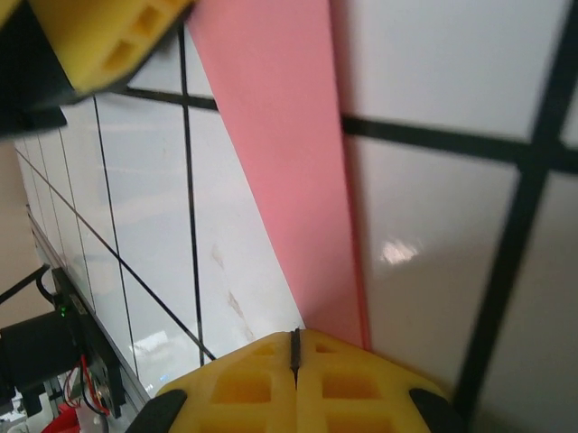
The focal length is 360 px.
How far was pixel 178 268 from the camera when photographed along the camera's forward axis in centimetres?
15.2

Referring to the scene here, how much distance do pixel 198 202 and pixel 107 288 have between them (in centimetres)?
18.5

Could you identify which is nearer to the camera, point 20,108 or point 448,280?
point 448,280

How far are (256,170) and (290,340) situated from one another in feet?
0.140

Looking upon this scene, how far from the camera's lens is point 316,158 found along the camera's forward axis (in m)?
0.075

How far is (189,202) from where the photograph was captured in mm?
130

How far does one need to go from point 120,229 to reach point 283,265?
14.6 cm

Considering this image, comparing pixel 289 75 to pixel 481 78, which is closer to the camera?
pixel 481 78

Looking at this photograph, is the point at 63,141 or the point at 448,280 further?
the point at 63,141

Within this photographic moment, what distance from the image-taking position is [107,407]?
0.331m

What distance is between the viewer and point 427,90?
0.057m

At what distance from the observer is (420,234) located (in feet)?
0.210

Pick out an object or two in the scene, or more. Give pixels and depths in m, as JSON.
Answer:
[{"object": "pink strip", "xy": [281, 135], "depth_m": 0.082}]

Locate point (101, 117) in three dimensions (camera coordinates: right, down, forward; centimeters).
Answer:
(-9.7, -5.3, 18.3)

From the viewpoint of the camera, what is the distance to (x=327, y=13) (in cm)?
6.5

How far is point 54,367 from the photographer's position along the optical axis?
329 millimetres

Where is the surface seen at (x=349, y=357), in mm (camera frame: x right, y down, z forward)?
(13, 29, 74)

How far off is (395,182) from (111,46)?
0.072 metres
